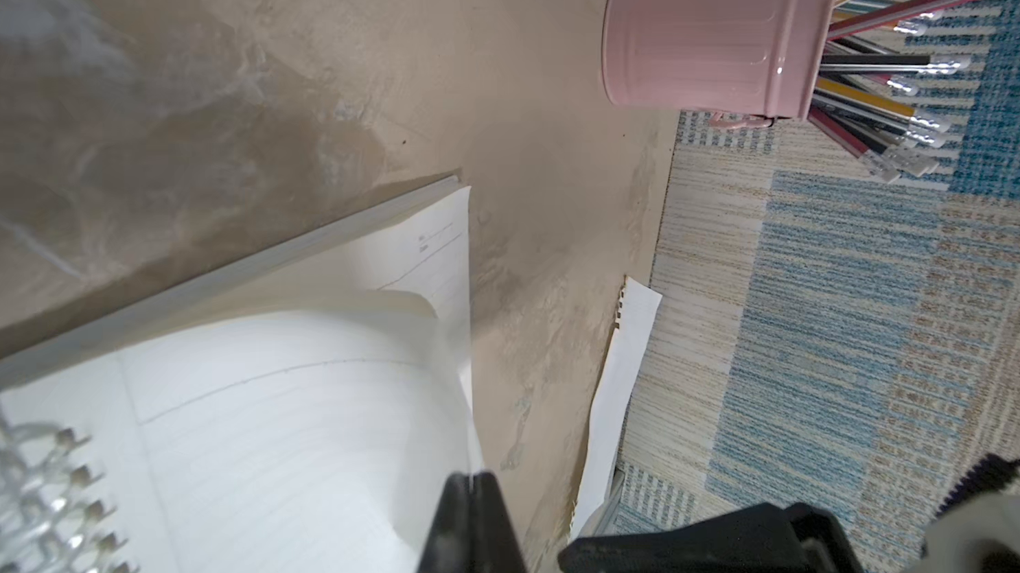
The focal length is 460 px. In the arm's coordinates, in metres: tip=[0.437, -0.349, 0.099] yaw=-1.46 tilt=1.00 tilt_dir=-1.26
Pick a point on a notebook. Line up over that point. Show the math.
Notebook: at (120, 425)
Where the gripper would land: (275, 382)
Error right in the image ≈ -0.036 m
Error up in the image ≈ 0.009 m (measured parallel to the ground, though from here the point appears below the landing spot)
Image right, in the arm's axes = (cos(yaw), sin(yaw)) = (cos(-1.46), sin(-1.46)) = (0.111, -0.994)
Image up, in the arm's axes = (-sin(yaw), cos(yaw)) = (0.994, 0.111)
Move = error right × image right + error up × image up = -0.036 × (0.111, -0.994) + 0.009 × (0.994, 0.111) = (0.005, 0.037) m
Goal = tip + move = (0.437, -0.349) + (0.005, 0.037) = (0.442, -0.312) m
Distance to move = √(0.005² + 0.037²) = 0.037 m
Lined up to begin with (within 0.02 m)? 0.037 ≥ 0.02, so no
